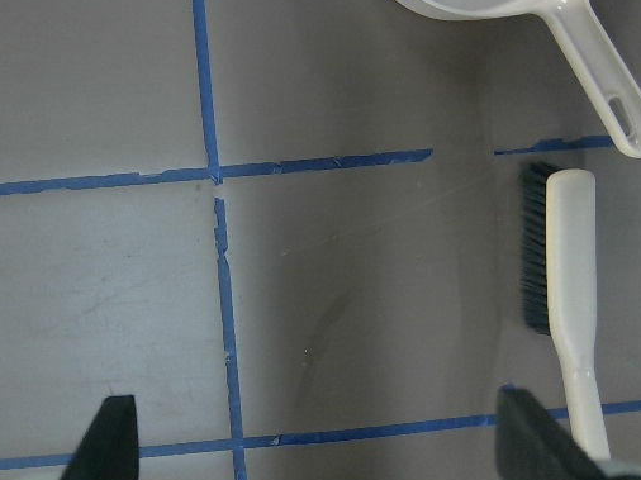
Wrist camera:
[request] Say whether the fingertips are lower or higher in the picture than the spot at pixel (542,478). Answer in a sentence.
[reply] The fingertips are higher in the picture.
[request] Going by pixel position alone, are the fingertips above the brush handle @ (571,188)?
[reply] No.
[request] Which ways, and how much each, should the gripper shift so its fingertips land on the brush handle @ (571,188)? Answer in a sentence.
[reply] The hand-frame displacement from the fingertips to the brush handle @ (571,188) is 22.2 cm right, 3.1 cm up and 30.4 cm forward.
